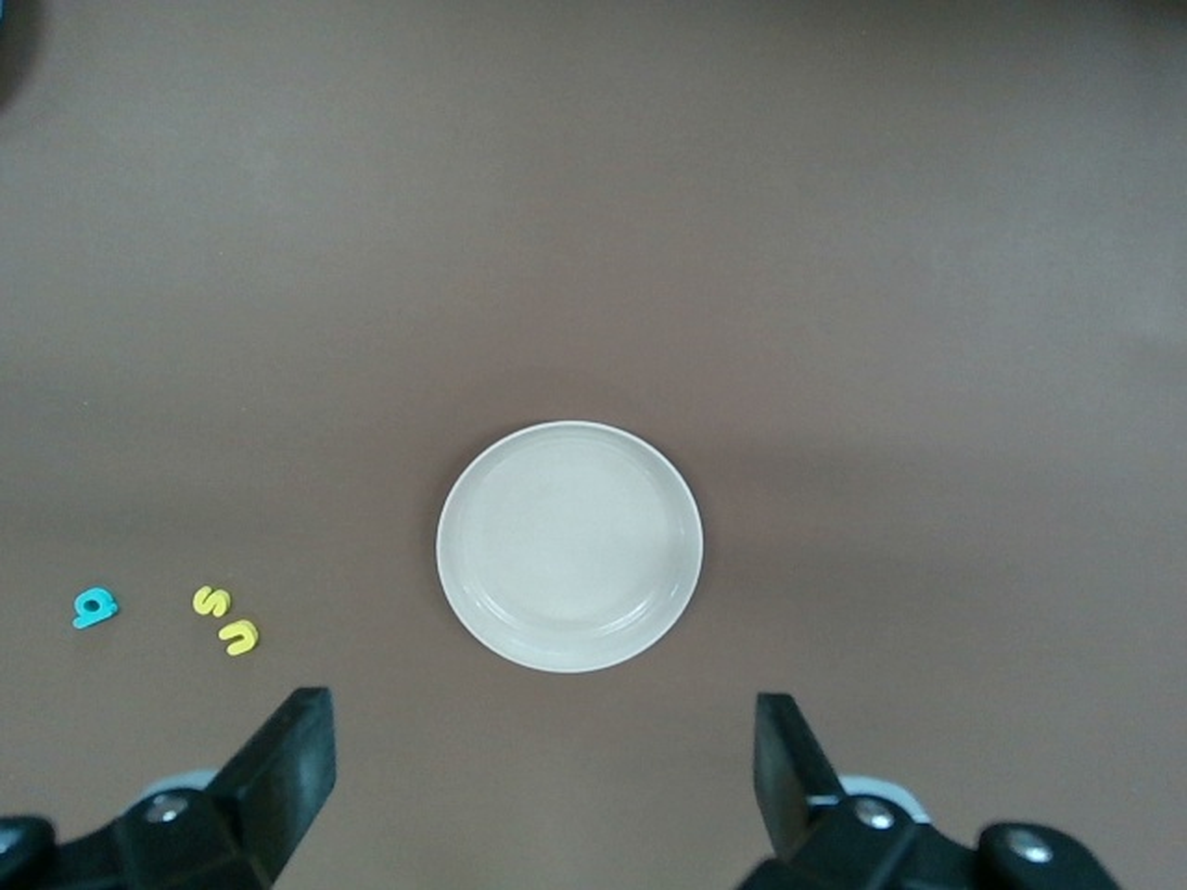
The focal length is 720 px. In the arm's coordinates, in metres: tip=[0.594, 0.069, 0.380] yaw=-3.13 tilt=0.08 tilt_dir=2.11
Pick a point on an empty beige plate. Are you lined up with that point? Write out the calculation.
Empty beige plate: pixel (570, 546)
Where the gripper would land: (556, 435)
Error right in the image ~ 0.008 m
Error up in the image ~ -0.089 m
Image right, in the arm's axes = (cos(yaw), sin(yaw)) = (cos(-3.13), sin(-3.13)) = (-1.000, -0.012)
Image up, in the arm's axes = (-sin(yaw), cos(yaw)) = (0.012, -1.000)
Move = error right * image right + error up * image up = 0.008 * (-1.000, -0.012) + (-0.089) * (0.012, -1.000) = (-0.009, 0.089) m
New position = tip + move = (0.594, 0.069) + (-0.009, 0.089) = (0.585, 0.158) m
Distance to move = sqrt((-0.009)**2 + 0.089**2) = 0.089 m
Lined up (within 0.02 m)? 0.089 >= 0.02, so no
